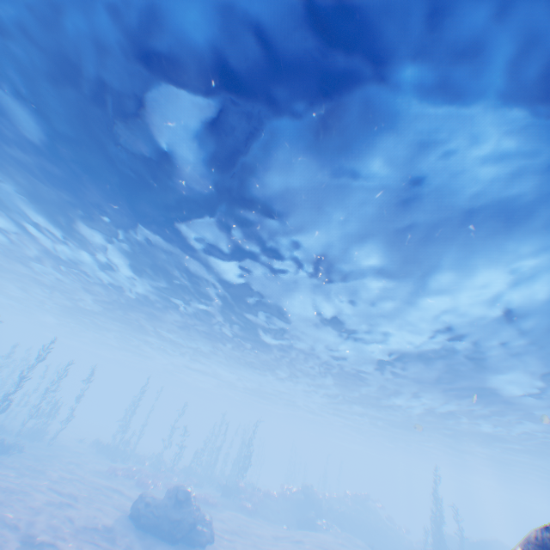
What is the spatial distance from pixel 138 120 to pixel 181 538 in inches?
825

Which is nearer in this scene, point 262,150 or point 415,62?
point 415,62

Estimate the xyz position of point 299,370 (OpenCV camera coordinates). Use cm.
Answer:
(244, 953, 2734)

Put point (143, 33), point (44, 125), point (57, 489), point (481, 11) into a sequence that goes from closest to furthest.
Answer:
1. point (481, 11)
2. point (143, 33)
3. point (44, 125)
4. point (57, 489)

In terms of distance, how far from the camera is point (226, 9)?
18.7 ft

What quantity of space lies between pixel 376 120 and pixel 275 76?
263 centimetres

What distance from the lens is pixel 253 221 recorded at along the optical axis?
10.9m

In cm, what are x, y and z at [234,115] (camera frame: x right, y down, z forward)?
(-112, -438, 756)

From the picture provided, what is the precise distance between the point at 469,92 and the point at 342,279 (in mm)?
7918

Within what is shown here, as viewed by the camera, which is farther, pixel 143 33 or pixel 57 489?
pixel 57 489

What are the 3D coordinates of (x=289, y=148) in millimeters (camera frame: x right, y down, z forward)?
(407, -3637, 7891)

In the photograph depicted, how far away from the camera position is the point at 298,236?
10.9m

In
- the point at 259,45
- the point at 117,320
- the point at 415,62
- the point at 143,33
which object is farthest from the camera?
the point at 117,320

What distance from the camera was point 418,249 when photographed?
9.66 m

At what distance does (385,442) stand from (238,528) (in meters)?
40.4

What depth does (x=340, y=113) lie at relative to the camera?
673cm

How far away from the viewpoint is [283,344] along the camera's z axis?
22125 mm

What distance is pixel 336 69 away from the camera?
6.02 meters

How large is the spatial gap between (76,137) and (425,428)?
40591mm

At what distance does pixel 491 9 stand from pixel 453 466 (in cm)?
6890

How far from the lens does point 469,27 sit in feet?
16.2

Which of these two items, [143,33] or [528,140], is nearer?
[528,140]

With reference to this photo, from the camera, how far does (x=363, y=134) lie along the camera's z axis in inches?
275
